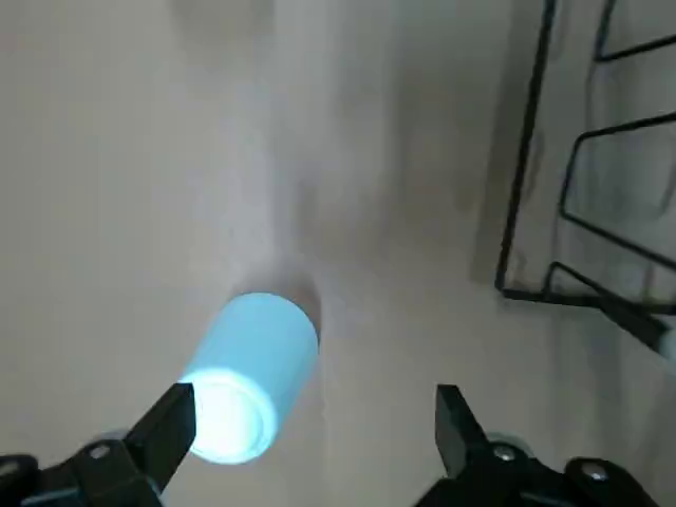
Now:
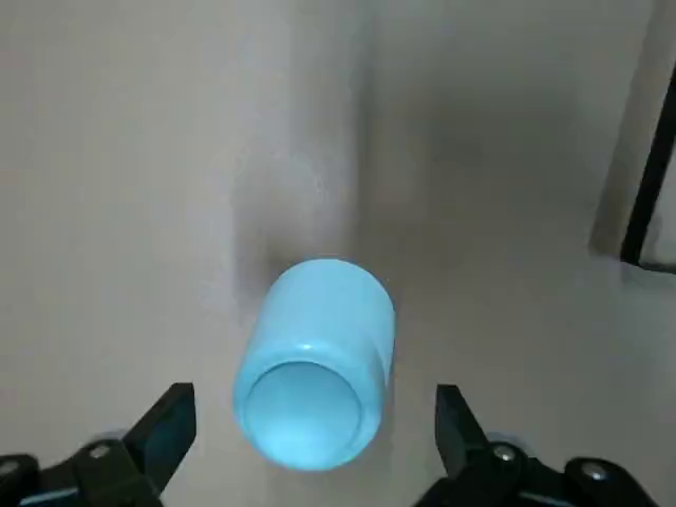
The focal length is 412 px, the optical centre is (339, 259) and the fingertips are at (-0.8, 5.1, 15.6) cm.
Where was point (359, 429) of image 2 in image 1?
[260, 436]
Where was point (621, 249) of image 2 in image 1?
[495, 280]
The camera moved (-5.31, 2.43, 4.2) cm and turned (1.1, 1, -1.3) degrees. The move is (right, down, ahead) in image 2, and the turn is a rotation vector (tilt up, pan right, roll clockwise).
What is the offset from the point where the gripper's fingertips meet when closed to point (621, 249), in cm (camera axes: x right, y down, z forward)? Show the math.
In image 1: (495, 280)
Lens distortion: small
With the camera's turn undone = (495, 280) rotated by (-1.1, -1, 1.3) degrees = (486, 291)
Shift in x = 486 - 621 = -135 px
Pixels from centre = 486 - 339 = 147 px
Depth = (focal length · move right - pixels from centre · move ahead) / shift = (412 · (-5.31) - 147 · 4.2) / (-135) = (-2187.72 - 617.4) / (-135) = -2805.12 / (-135) = 20.8 cm
Right of the camera ≈ 14.4 cm
Down from the camera ≈ -0.5 cm
From the fingertips = (right, down, depth) - fingertips = (14.4, -0.5, 20.8) - (-0.8, 5.1, 15.6) = (15.2, -5.6, 5.2) cm
Would closing now pinch that exact spot? no
